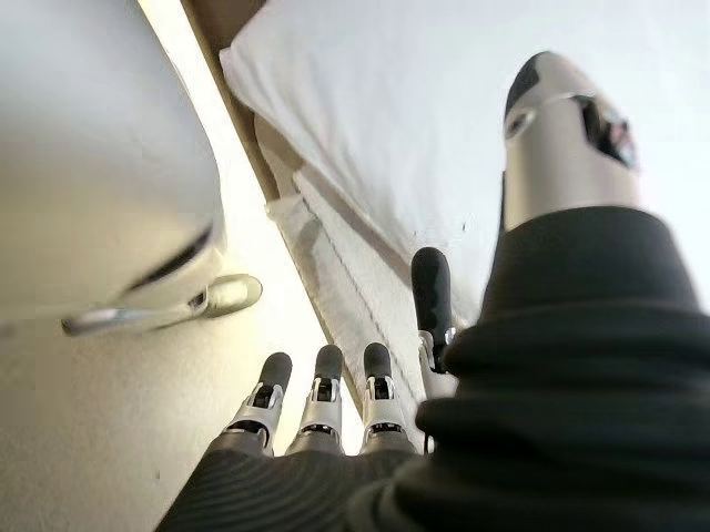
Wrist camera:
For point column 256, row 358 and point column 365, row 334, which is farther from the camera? point column 256, row 358
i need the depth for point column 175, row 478 roughly 0.433m
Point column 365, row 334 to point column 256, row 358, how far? roughly 0.234m
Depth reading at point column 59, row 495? roughly 0.397m
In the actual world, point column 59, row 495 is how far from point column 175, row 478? roughly 0.127m
